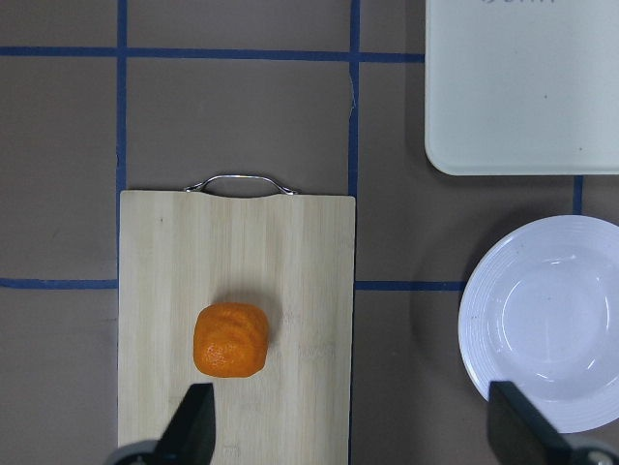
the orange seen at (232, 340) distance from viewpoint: 40 cm
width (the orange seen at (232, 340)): 7 cm
